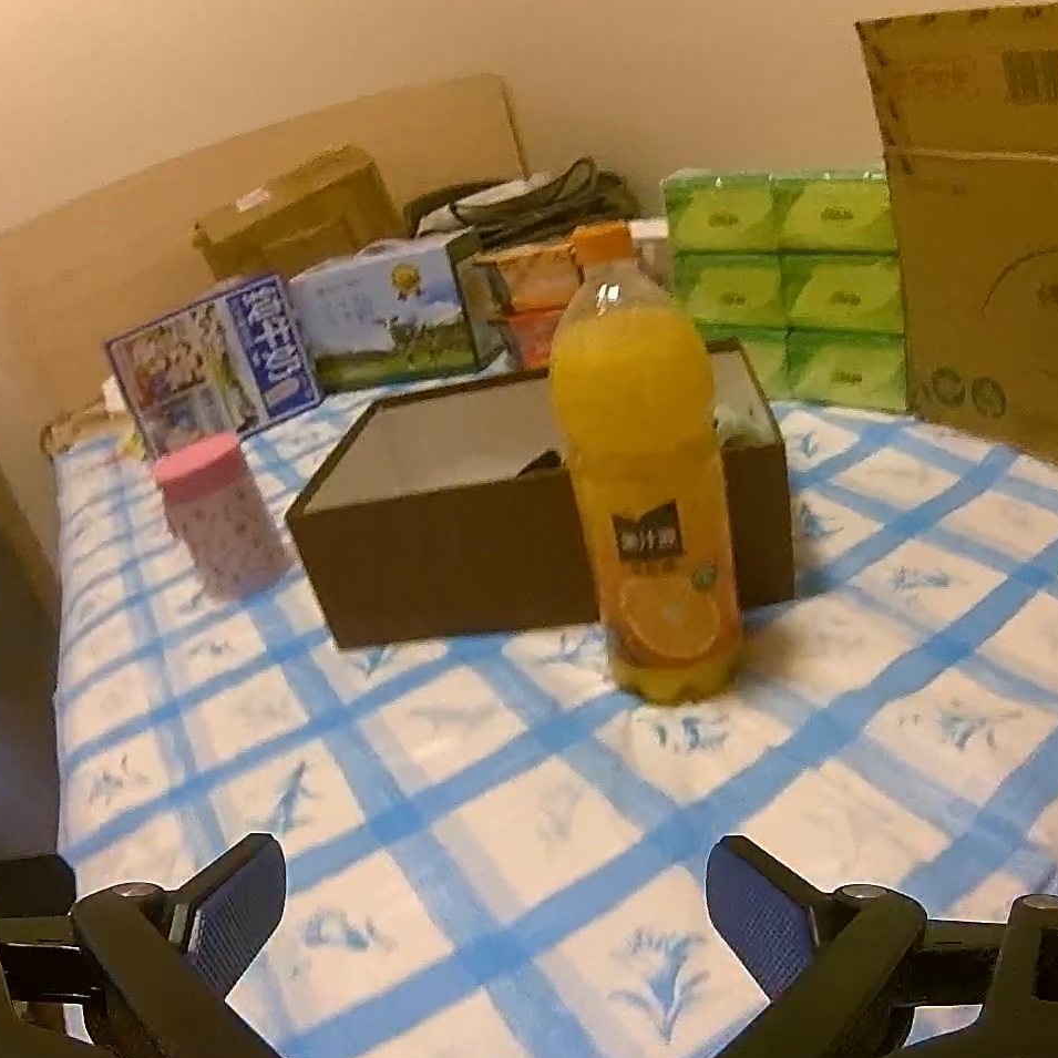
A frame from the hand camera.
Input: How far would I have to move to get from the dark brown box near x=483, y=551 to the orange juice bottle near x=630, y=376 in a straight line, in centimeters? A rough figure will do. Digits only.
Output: 19
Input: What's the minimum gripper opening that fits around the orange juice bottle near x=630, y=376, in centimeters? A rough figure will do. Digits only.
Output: 8
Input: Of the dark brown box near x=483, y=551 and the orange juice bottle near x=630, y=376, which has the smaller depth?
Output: orange juice bottle
